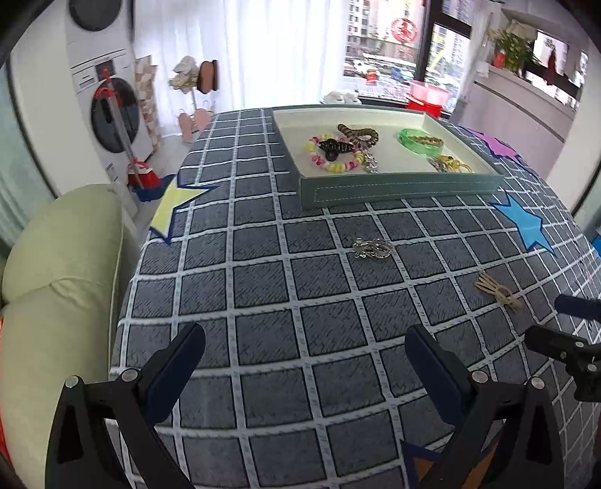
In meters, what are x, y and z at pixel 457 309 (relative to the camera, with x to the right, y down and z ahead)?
(0.118, 0.047, 0.148)

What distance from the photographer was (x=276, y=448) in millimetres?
94

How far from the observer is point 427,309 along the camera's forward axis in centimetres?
14.9

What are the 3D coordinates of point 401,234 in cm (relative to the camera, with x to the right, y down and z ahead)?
(8.8, -1.0, 19.6)

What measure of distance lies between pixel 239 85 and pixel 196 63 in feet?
1.261

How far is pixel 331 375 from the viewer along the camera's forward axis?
0.402 feet

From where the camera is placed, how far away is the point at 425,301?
0.153 metres

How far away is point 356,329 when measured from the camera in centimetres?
14.2

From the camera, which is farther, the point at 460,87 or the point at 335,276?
the point at 460,87

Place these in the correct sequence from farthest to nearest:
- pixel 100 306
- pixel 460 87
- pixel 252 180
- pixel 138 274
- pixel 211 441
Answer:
pixel 460 87 → pixel 100 306 → pixel 252 180 → pixel 138 274 → pixel 211 441

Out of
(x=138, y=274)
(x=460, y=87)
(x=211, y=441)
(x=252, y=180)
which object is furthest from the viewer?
(x=460, y=87)

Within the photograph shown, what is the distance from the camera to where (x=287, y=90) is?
5.001 ft

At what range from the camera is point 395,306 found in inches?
5.97

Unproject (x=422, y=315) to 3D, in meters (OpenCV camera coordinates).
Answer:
(0.085, 0.049, 0.146)

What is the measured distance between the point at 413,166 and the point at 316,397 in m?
0.277

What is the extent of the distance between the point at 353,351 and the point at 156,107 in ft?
6.425

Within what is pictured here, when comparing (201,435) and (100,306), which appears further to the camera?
(100,306)

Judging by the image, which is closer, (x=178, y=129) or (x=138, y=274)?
(x=138, y=274)

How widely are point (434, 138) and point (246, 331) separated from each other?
14.20 inches

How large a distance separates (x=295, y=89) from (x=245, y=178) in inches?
66.17

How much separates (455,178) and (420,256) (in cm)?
11.5

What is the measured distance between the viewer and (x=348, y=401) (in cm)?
11.2

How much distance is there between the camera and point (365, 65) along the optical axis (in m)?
1.505
